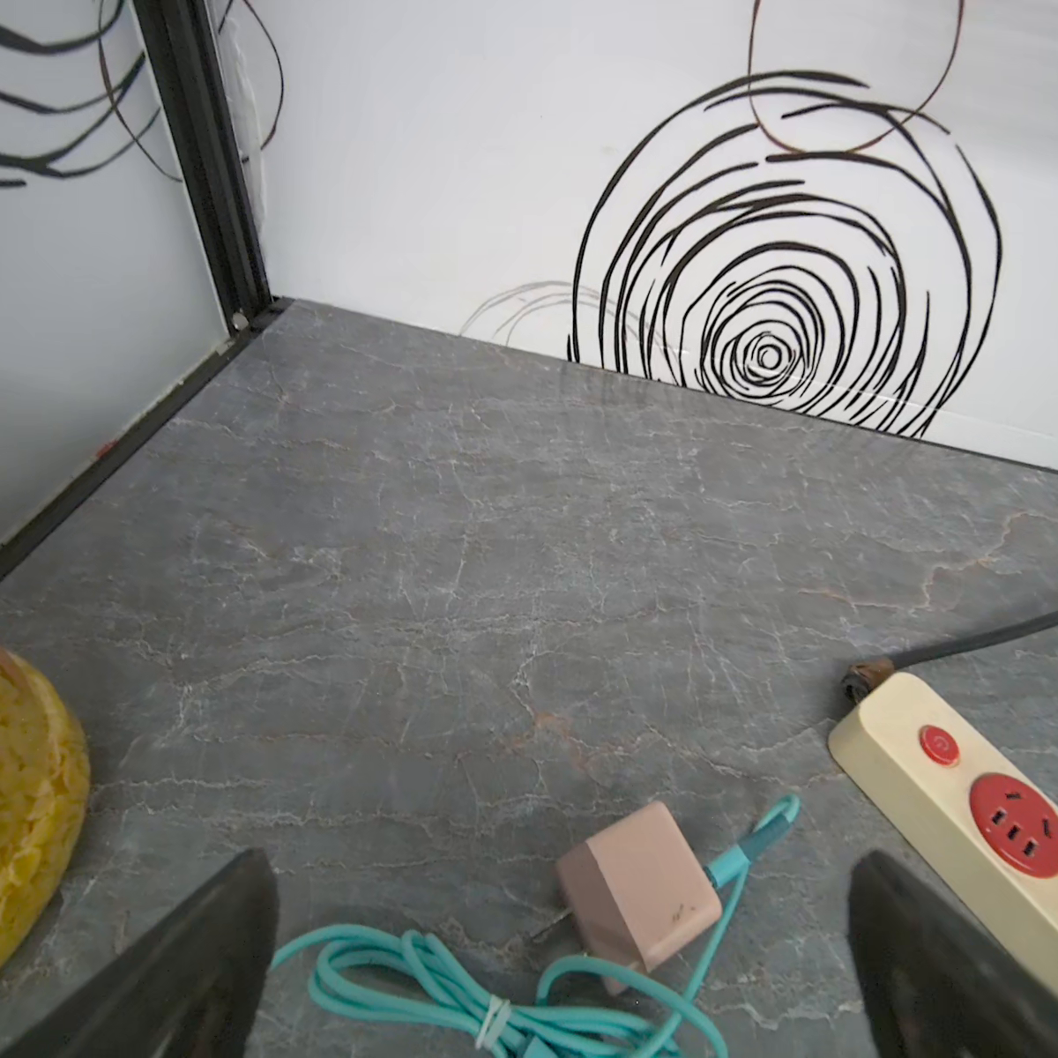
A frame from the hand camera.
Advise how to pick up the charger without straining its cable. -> Grip the block's sides, not the cable
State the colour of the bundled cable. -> The bundled cable is turquoise.
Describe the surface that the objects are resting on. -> A grey, marble-patterned surface
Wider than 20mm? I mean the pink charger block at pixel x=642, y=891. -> Yes.
